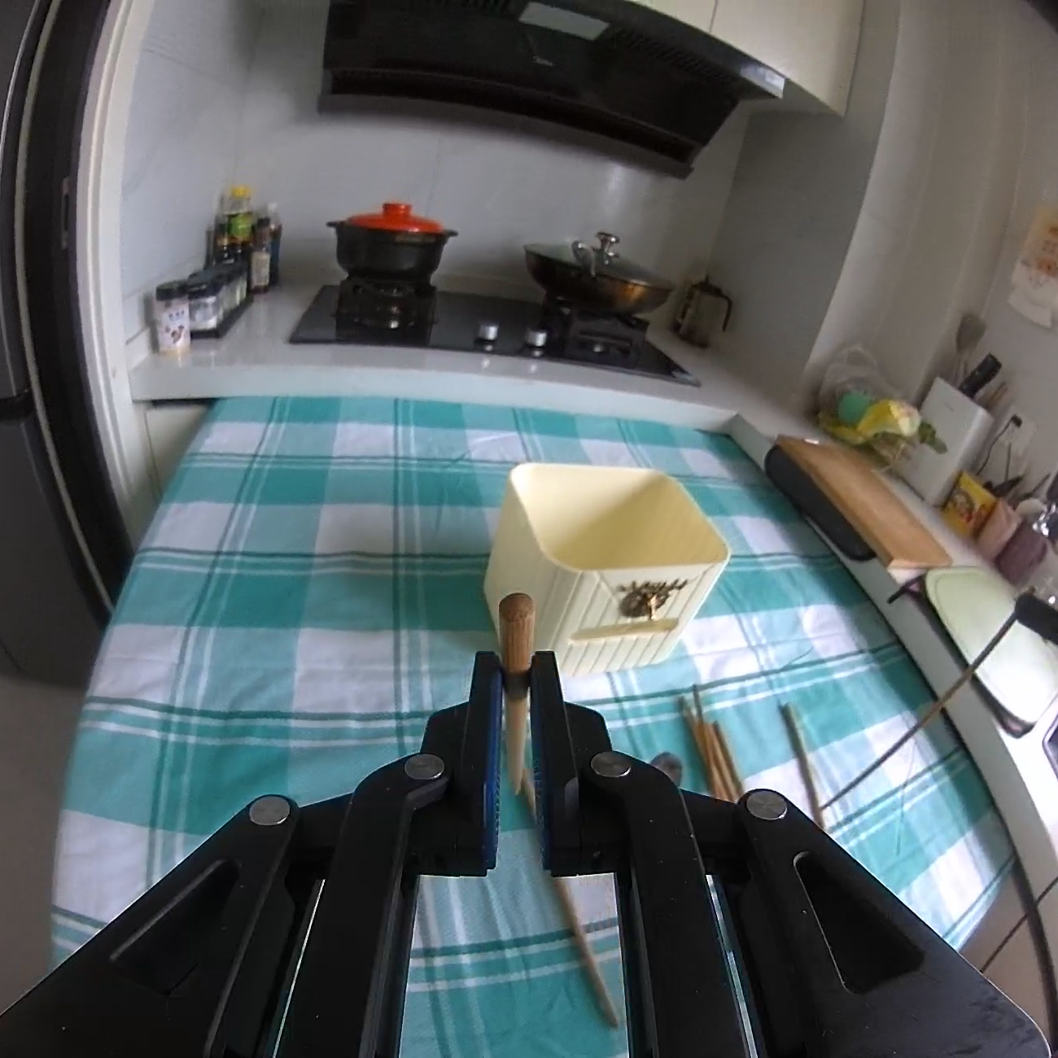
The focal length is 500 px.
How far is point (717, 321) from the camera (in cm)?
116.6
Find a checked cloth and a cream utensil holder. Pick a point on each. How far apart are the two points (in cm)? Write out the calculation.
Checked cloth: pixel (299, 611), depth: about 39.9 cm
Cream utensil holder: pixel (606, 545), depth: about 47.1 cm
Gap in the image plane: about 27.5 cm
Depth gap = 47.1 - 39.9 = 7.2 cm
Total distance = sqrt(gap in the image plane^2 + depth gap^2) = sqrt(27.5^2 + 7.2^2) = 28.4 cm
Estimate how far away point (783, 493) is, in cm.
74.1
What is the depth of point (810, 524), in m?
0.69
